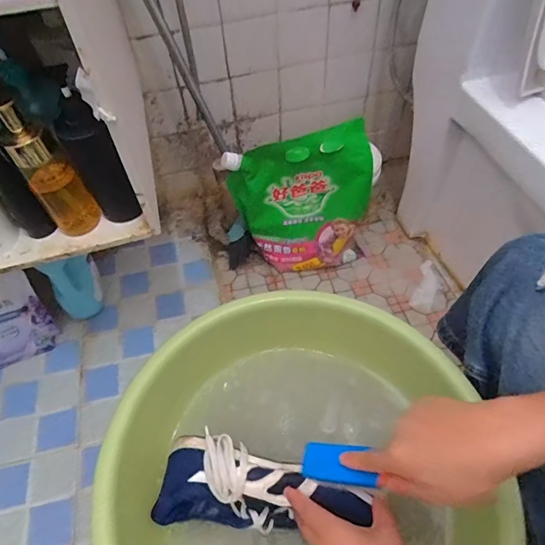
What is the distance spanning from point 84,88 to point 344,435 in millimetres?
497

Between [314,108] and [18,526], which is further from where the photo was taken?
[314,108]

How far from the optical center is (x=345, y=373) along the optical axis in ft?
1.86

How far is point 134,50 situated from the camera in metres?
0.78

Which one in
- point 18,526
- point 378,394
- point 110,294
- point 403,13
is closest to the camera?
point 378,394

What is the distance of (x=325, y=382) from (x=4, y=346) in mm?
618

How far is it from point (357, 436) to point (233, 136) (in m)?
0.74

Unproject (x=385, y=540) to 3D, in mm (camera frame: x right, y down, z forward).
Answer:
(100, 237, 368)

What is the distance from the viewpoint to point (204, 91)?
871 millimetres

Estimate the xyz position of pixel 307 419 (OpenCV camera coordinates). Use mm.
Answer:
(45, 190, 536)

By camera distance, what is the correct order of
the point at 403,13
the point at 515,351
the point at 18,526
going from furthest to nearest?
1. the point at 403,13
2. the point at 18,526
3. the point at 515,351

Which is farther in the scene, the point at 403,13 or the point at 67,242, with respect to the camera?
the point at 403,13

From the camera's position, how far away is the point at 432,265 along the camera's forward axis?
966 millimetres

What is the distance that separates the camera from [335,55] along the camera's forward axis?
89.6 cm

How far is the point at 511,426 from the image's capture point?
1.029 feet

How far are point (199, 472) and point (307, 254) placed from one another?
0.55m

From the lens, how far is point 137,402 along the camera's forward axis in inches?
18.21

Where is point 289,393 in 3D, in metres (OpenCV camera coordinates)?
(0.023, 0.161, 0.551)

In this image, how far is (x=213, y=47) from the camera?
81.0 centimetres

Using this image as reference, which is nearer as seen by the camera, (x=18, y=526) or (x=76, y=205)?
(x=76, y=205)

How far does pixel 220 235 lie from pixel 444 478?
0.78 metres

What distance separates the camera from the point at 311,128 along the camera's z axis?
3.495 feet

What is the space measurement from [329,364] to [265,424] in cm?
11.9
